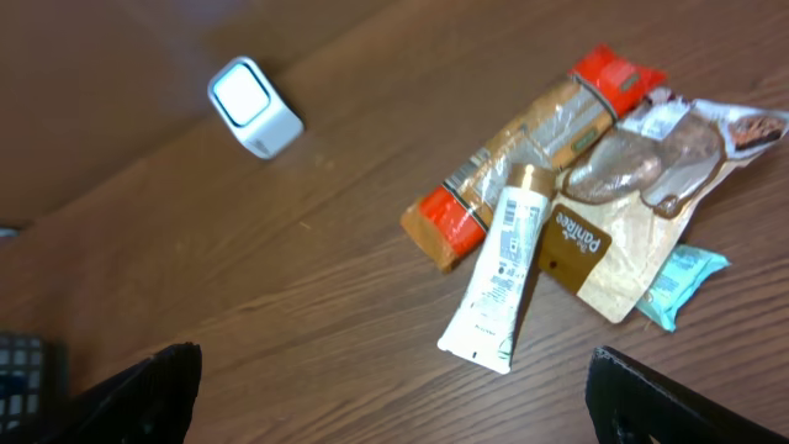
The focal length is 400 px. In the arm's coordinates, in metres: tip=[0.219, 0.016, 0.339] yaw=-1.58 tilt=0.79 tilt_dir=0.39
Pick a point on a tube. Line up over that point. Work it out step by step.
Tube: at (477, 338)
Spot straight below the gripper: (519, 344)
Offset right in the picture ≈ -0.039 m
Offset up in the picture ≈ 0.006 m
Picture right, in the arm's axes = (cos(yaw), sin(yaw)) = (cos(-1.58), sin(-1.58)) = (-0.009, -1.000)
Picture up, in the arm's axes = (-sin(yaw), cos(yaw)) = (1.000, -0.009)
Move = offset right × picture right + offset up × picture up = -0.039 × (-0.009, -1.000) + 0.006 × (1.000, -0.009) = (0.006, 0.039) m
Target = tip + move = (0.219, 0.016) + (0.006, 0.039) = (0.225, 0.055) m
Distance to move = √(0.006² + 0.039²) = 0.039 m
Lined up already (within 0.02 m)? 0.039 ≥ 0.02, so no
